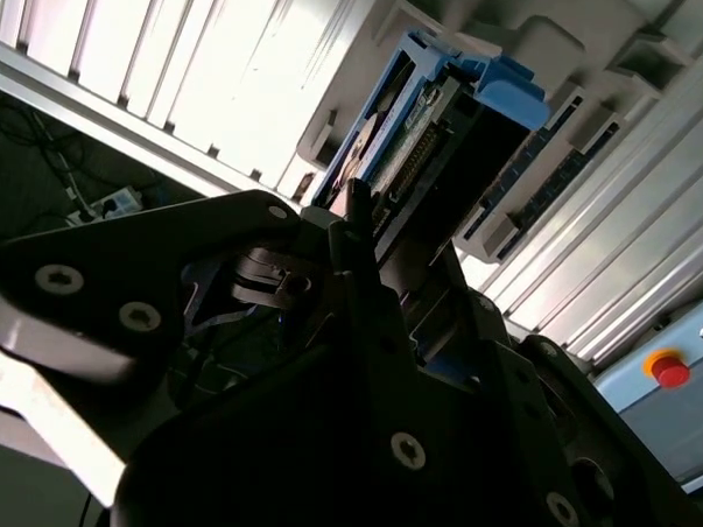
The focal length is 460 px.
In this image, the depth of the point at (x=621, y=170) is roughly 0.390m.
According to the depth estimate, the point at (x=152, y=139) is 0.385m from the camera.
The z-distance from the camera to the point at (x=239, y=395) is 0.071m.
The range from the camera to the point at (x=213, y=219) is 0.099m.
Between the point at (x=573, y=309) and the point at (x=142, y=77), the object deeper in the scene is the point at (x=573, y=309).
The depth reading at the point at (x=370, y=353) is 0.081m.
